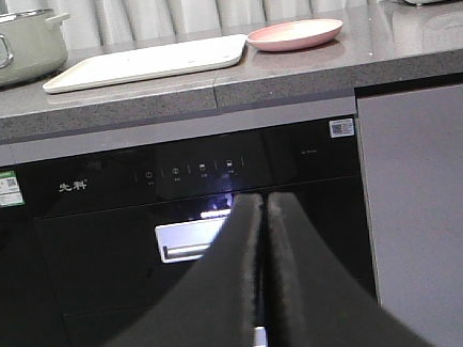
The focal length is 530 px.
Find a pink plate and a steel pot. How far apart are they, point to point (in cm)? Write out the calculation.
Pink plate: pixel (276, 43), depth ≈ 99.9 cm
Steel pot: pixel (5, 48), depth ≈ 106.6 cm
Gap in the image plane ≈ 54.2 cm
Depth gap = 106.6 - 99.9 = 6.7 cm
Straight-line distance = √(gap in the image plane² + depth gap²) = √(54.2² + 6.7²) = 54.6 cm
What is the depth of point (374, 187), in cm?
92.4
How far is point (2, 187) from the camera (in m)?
0.939
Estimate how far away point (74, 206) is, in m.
0.950
